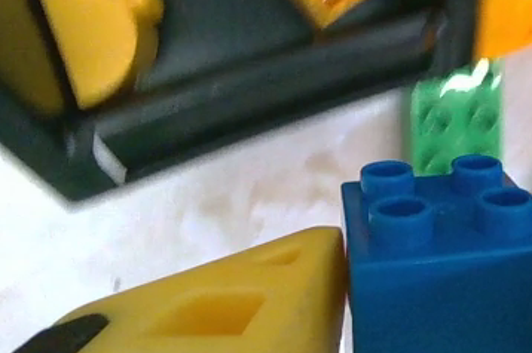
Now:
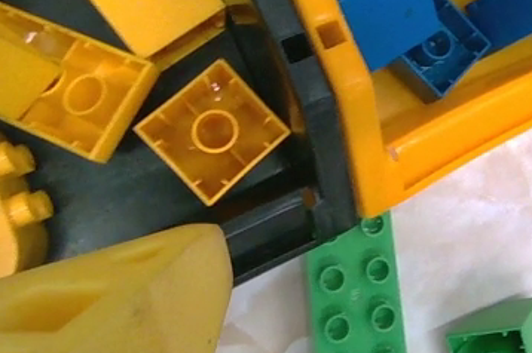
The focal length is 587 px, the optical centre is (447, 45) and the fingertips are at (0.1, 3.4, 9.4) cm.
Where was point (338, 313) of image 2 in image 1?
[440, 156]
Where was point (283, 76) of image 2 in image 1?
out of view
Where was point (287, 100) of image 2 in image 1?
out of view
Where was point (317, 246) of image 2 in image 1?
[429, 79]
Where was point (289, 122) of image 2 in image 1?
out of view
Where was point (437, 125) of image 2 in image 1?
out of view
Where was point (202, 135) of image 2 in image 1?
out of view
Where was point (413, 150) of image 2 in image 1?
out of view
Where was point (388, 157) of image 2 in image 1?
out of view
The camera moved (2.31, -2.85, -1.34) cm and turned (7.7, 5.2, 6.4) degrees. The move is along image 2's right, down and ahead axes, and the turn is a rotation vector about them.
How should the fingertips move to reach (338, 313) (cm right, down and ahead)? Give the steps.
Match in image 1: (440, 156)
Lens distortion: small
With the camera's turn undone = (440, 156) rotated by (-7.7, -5.2, -6.4) degrees = (403, 244)
Parallax in y = 244 − 313 = -69 px
Pixels from centre = 244 − 45 = 199 px
Depth = (focal length × move down − pixels from centre × move ahead) / parallax = (587 × (-2.85) − 199 × (-1.34)) / (-69) = (-1672.95 − (-266.66)) / (-69) = -1406.29 / (-69) = 20.4 cm
Right of the camera = (x − centre x) × depth / focal length = (338 − 447) × 20.4 / 587 = -3.8 cm
Down from the camera = (y − centre y) × depth / focal length = (313 − 45) × 20.4 / 587 = 9.3 cm
From the fingertips = (right, down, depth) − fingertips = (-3.8, 9.3, 20.4) − (0.1, 3.4, 9.4) = (-3.9, 5.9, 11.0) cm
If I closed now, would that point be between the fingertips? no
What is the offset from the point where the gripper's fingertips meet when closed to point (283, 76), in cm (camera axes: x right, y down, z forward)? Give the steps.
Match in image 1: out of view, so can't triangulate
Depth by eye ≈ 15.9 cm
Right of the camera = (x − centre x) × depth / focal length = (283 − 447) × 15.9 / 587 = -4.4 cm
Down from the camera = (y − centre y) × depth / focal length = (76 − 45) × 15.9 / 587 = 0.8 cm
From the fingertips = (right, down, depth) − fingertips = (-4.4, 0.8, 15.9) − (0.1, 3.4, 9.4) = (-4.5, -2.6, 6.5) cm
If I closed now, would that point be between the fingertips? no
